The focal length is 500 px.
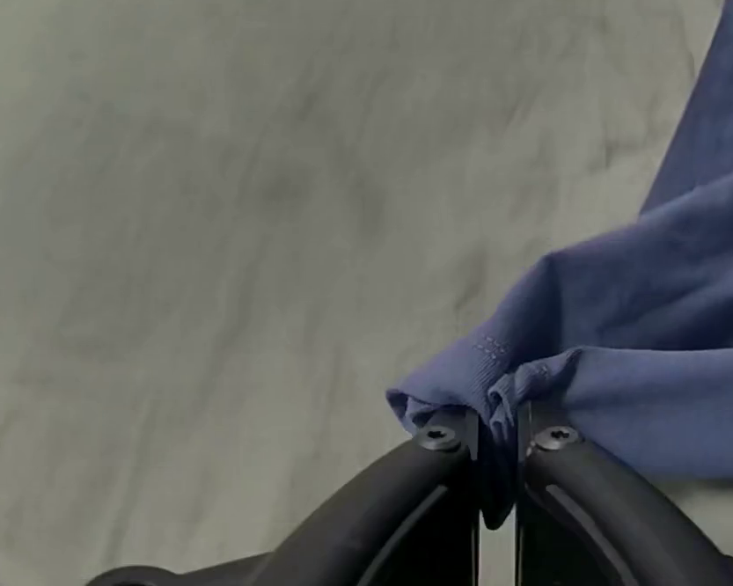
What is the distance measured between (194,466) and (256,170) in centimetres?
12.9

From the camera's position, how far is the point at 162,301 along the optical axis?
0.21 meters

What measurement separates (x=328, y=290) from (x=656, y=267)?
0.12 metres

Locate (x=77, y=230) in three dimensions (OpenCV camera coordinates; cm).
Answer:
(-14.9, -2.4, 23.5)

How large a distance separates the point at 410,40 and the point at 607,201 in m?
0.14

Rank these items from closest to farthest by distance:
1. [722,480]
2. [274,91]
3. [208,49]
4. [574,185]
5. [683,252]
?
1. [722,480]
2. [683,252]
3. [574,185]
4. [274,91]
5. [208,49]

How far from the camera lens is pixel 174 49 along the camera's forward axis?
0.28m

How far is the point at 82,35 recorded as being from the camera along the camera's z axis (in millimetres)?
320

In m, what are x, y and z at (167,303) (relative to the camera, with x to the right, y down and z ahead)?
(-0.084, 0.007, 0.206)

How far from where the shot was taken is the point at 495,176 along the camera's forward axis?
0.648 feet

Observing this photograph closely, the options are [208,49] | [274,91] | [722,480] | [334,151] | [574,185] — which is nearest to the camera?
[722,480]

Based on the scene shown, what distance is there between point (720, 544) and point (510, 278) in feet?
0.40

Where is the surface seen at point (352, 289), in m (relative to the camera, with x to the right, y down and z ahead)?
(-0.005, -0.001, 0.191)

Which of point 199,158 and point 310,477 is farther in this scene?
point 199,158

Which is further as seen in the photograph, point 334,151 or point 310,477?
point 334,151

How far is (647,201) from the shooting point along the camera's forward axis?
176 mm

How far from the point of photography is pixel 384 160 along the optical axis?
0.697 feet

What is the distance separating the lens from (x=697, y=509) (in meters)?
0.13

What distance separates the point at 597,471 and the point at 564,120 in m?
0.17

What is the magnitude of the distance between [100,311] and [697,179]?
266 millimetres

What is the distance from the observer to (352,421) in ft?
0.56

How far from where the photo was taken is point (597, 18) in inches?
8.87

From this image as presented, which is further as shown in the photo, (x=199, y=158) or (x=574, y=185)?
(x=199, y=158)
